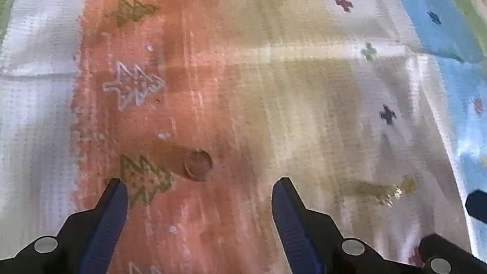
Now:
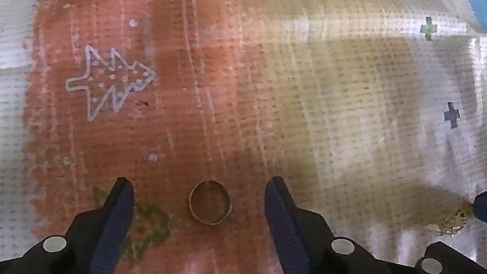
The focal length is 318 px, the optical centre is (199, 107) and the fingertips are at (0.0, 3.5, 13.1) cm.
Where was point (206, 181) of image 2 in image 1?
[197, 151]
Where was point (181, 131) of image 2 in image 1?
[181, 119]
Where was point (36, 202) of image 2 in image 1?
[79, 162]
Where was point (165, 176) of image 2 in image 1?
[169, 148]
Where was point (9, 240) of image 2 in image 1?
[57, 188]
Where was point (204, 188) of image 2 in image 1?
[196, 156]
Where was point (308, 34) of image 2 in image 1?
[270, 57]
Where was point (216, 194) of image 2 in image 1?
[203, 161]
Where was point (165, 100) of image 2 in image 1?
[171, 99]
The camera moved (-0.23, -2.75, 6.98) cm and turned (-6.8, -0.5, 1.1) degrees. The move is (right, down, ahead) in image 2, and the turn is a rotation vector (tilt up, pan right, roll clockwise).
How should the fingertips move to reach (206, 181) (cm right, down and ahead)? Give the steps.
In image 1: (197, 151)
Lens distortion: small
Corrected for the turn = (197, 151) rotated by (6.8, 0.5, -1.1) degrees = (200, 113)
Shift in y = 113 - 181 = -68 px
Pixels from centre = 113 - 107 = 6 px
Depth = (focal length · move down - pixels from centre · move ahead) / shift = (318 · (-2.75) - 6 · 6.98) / (-68) = (-874.5 - 41.88) / (-68) = -916.38 / (-68) = 13.5 cm
Right of the camera = (x - centre x) · depth / focal length = (206 - 199) · 13.5 / 318 = 0.3 cm
Down from the camera = (y - centre y) · depth / focal length = (181 - 107) · 13.5 / 318 = 3.1 cm
Offset = (right, down, depth) - fingertips = (0.3, 3.1, 13.5) - (0.0, 3.5, 13.1) = (0.3, -0.4, 0.4) cm
Between the fingers? maybe
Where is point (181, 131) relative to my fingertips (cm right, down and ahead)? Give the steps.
In image 1: (181, 119)
Lens distortion: small
Corrected for the turn = (181, 119) rotated by (6.8, 0.5, -1.1) degrees = (184, 82)
Shift in y = 82 - 131 = -49 px
Pixels from centre = 82 - 107 = -25 px
Depth = (focal length · move down - pixels from centre · move ahead) / shift = (318 · (-2.75) - (-25) · 6.98) / (-49) = (-874.5 - (-174.5)) / (-49) = -700 / (-49) = 14.3 cm
Right of the camera = (x - centre x) · depth / focal length = (181 - 199) · 14.3 / 318 = -0.8 cm
Down from the camera = (y - centre y) · depth / focal length = (131 - 107) · 14.3 / 318 = 1.1 cm
Offset = (right, down, depth) - fingertips = (-0.8, 1.1, 14.3) - (0.0, 3.5, 13.1) = (-0.8, -2.4, 1.2) cm
Between the fingers? no
